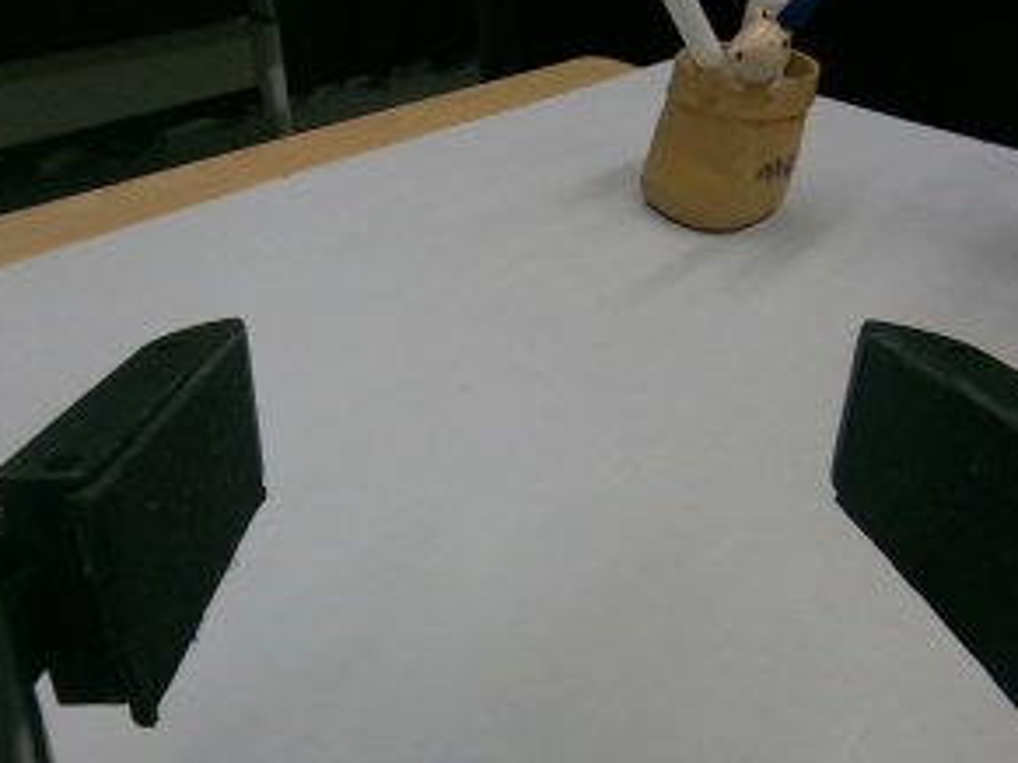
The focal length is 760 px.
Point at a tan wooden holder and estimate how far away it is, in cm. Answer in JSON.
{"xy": [725, 134], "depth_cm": 37.2}
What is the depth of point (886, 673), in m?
0.204
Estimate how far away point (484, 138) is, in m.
0.495
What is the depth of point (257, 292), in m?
0.341
